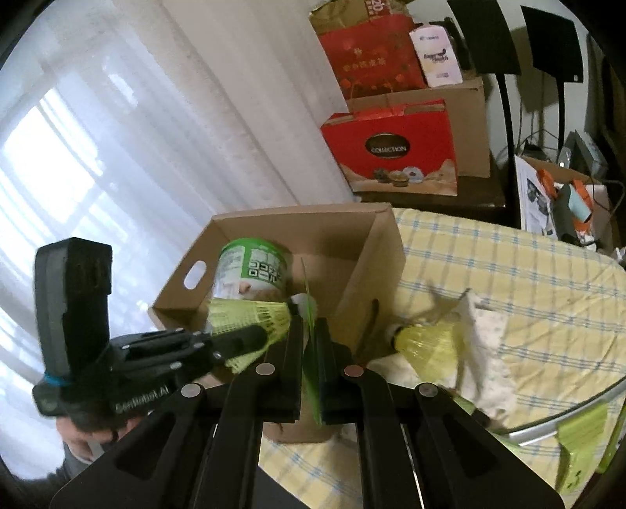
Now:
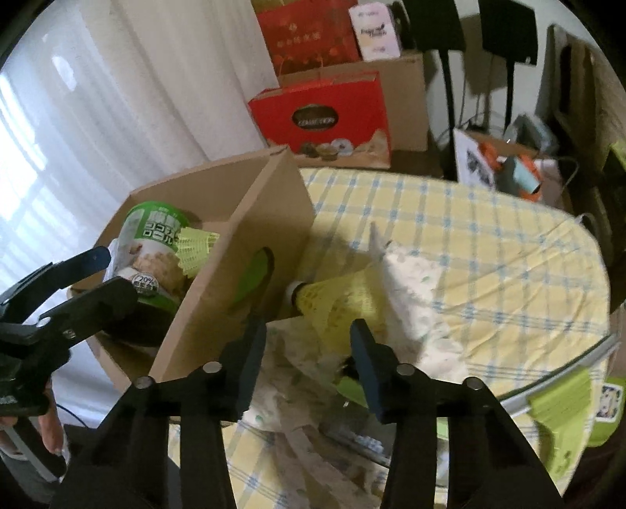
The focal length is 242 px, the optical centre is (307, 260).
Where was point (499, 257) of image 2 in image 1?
[552, 304]
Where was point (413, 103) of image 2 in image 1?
[477, 131]
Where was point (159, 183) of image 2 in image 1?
[249, 215]
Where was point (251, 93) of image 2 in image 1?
[322, 118]
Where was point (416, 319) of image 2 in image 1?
[489, 366]
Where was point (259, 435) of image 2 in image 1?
[352, 448]
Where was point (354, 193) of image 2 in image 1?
[437, 239]
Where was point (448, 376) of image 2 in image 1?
[503, 405]
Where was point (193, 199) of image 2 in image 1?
[286, 234]
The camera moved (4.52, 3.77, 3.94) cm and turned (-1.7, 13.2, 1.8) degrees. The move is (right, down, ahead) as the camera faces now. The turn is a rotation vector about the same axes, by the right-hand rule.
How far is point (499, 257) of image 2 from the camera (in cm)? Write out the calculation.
In image 1: (552, 304)
Lens distortion: too large to triangulate
Depth: about 17.5 cm
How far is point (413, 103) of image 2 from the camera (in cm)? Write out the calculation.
In image 1: (477, 131)
Lens distortion: too large to triangulate
Depth: about 45.0 cm
